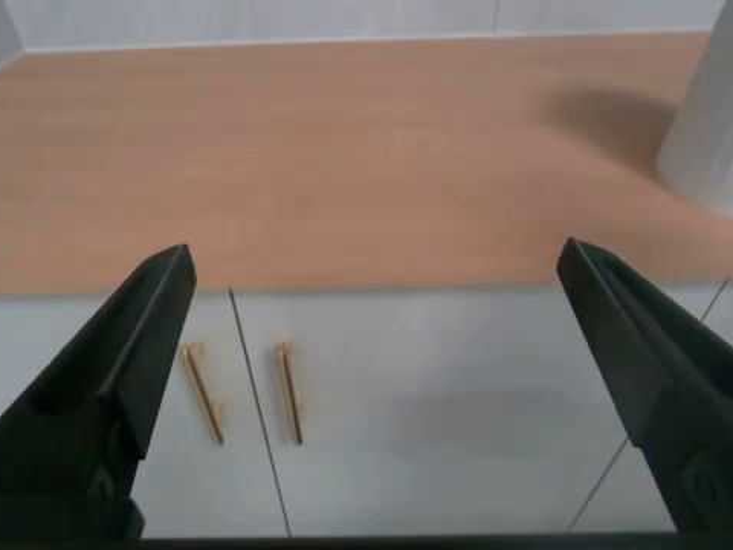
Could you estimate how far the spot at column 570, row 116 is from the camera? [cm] 57.6 centimetres.
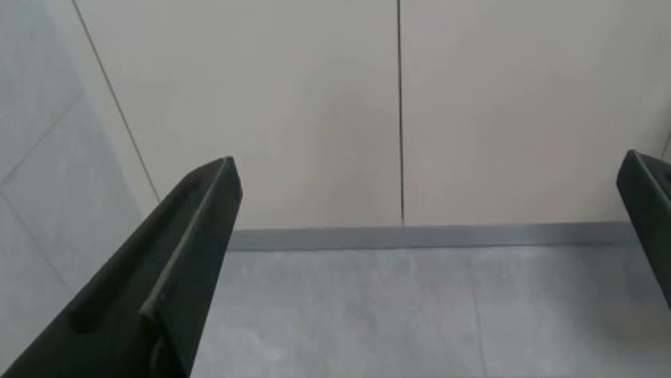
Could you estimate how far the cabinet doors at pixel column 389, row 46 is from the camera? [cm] 67.7 centimetres.
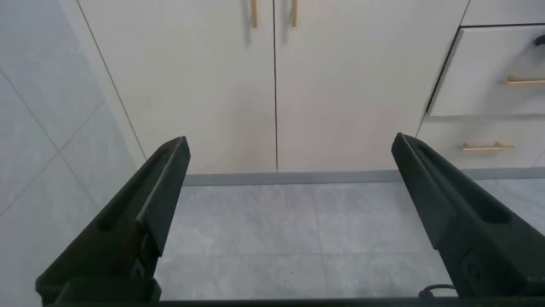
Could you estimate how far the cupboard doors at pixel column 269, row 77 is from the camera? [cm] 67.9 centimetres.
